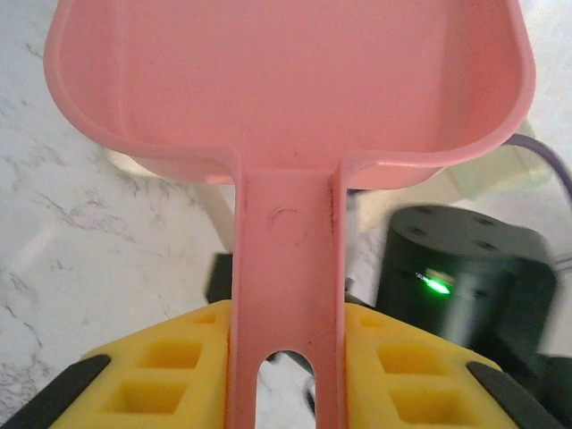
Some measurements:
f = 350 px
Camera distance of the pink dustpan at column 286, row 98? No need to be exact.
13 cm.
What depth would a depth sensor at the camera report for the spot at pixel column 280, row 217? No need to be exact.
9 cm.
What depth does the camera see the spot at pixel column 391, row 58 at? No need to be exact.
13 cm.
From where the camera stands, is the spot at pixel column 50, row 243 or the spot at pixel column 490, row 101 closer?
The spot at pixel column 490, row 101.
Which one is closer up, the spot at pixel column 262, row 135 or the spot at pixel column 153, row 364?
The spot at pixel column 153, row 364.
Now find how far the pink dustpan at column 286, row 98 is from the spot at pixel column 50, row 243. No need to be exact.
23 cm.
